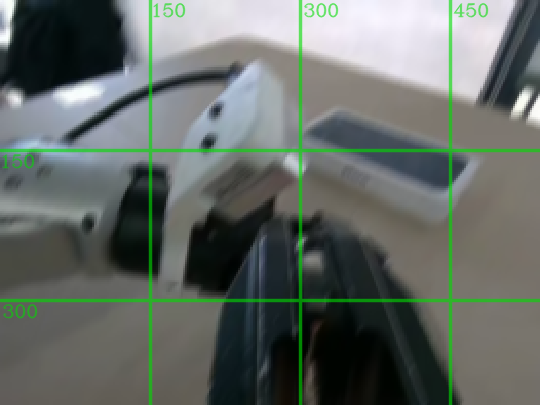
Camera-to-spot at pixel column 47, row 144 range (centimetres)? The depth is 16.0 centimetres.
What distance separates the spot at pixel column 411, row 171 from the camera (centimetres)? 31.0 centimetres or so.
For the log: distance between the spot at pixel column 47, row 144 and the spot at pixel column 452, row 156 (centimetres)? 33.6 centimetres or so.
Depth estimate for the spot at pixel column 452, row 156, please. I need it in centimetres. About 32.8 centimetres.
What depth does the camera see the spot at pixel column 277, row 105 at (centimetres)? About 12.3 centimetres from the camera.
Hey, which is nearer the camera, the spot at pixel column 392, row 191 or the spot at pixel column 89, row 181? The spot at pixel column 89, row 181 is nearer.
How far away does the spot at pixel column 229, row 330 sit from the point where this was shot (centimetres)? That's 6.1 centimetres.
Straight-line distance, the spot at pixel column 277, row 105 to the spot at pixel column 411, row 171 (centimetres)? Roughly 22.9 centimetres.
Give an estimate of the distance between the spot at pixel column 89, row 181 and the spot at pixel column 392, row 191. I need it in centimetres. They're about 24.8 centimetres apart.
